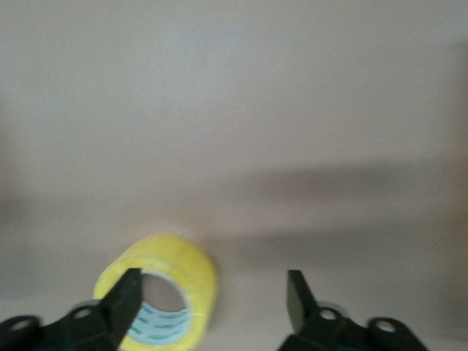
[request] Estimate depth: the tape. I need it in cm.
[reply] 24.4
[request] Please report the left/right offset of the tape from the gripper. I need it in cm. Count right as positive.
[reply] -4.5
